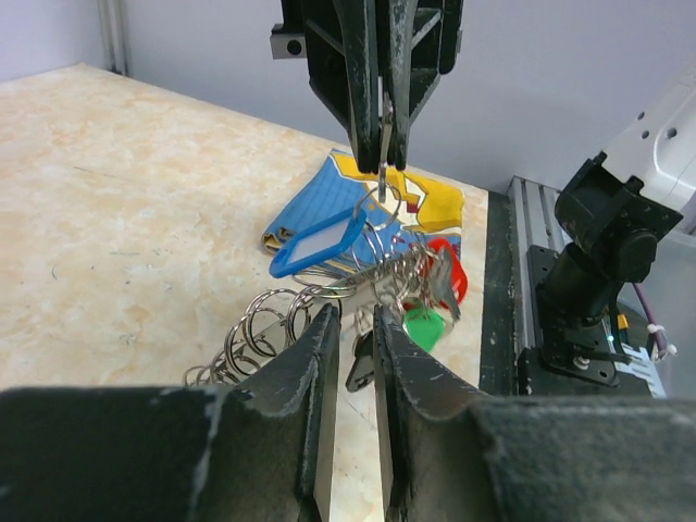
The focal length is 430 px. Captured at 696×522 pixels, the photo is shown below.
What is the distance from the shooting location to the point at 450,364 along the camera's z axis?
0.36 meters

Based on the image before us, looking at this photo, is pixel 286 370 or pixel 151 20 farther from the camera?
pixel 151 20

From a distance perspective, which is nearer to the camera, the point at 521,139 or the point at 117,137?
the point at 117,137

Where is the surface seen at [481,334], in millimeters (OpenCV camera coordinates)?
(125, 71, 416)

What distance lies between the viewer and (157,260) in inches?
15.05

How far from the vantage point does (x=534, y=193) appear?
66.5 cm

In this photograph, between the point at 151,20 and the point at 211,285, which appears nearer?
the point at 211,285

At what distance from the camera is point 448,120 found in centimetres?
67.0

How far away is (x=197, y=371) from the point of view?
0.30 meters

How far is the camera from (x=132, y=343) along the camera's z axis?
12.24 inches

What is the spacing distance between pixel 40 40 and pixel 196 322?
1.938 feet

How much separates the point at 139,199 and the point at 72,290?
14.2 cm

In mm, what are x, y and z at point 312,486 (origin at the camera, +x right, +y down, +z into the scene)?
(-6, 36, 67)

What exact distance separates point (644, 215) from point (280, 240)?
1.030ft

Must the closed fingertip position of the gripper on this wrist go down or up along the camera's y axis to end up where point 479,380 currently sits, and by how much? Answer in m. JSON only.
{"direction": "down", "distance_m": 0.079}

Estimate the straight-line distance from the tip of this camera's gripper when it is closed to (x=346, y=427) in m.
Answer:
0.17

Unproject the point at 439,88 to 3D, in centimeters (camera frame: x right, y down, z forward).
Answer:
(13.2, -26.4, 64.6)

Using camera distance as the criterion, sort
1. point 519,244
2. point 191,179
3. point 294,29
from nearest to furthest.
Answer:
point 294,29 → point 191,179 → point 519,244

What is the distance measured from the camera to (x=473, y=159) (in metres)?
0.69

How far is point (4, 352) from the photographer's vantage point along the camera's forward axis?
285mm

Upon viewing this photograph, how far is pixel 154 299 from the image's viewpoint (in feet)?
1.14

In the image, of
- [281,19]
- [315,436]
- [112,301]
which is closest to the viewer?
[315,436]

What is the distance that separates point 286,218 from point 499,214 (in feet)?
1.12

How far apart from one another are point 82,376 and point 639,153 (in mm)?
437

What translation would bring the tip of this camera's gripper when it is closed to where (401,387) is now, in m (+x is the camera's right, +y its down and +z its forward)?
(0.008, 0.004, -0.070)

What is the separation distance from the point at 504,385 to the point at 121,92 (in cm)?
67.1

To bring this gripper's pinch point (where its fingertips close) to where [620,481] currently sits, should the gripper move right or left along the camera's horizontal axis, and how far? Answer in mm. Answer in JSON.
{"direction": "right", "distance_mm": 18}
